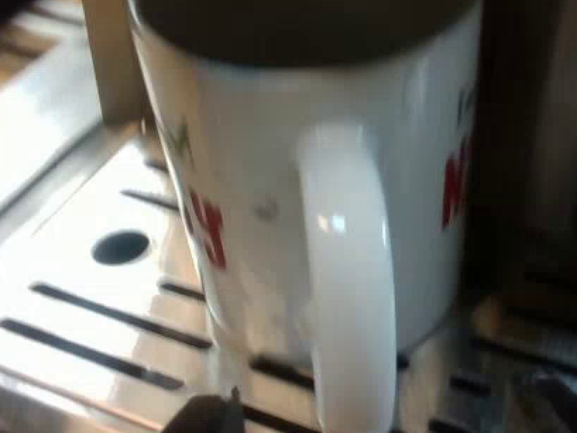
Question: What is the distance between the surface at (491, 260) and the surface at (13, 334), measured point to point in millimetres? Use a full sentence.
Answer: The straight-line distance between the surface at (491, 260) and the surface at (13, 334) is 142 mm.

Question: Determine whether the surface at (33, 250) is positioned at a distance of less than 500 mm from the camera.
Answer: yes

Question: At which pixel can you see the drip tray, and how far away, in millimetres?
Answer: (48, 330), 255 mm

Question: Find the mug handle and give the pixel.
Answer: (351, 281)

